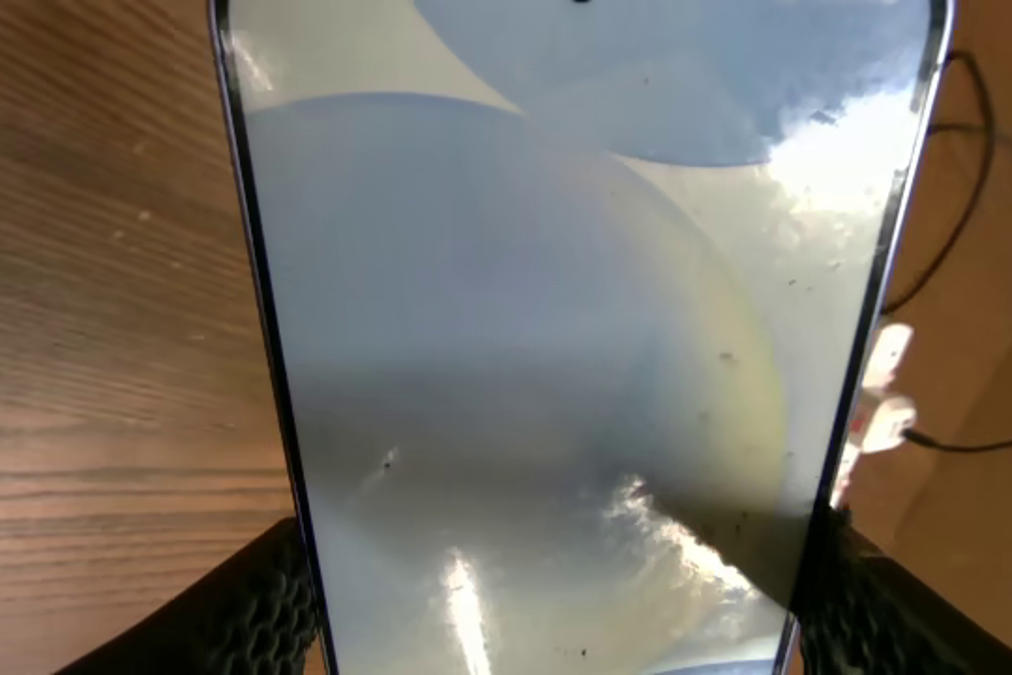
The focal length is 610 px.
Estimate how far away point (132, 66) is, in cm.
19.1
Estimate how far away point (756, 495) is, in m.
0.086
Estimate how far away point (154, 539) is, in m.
0.254
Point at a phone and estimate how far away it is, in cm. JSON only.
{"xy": [574, 188], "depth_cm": 6.9}
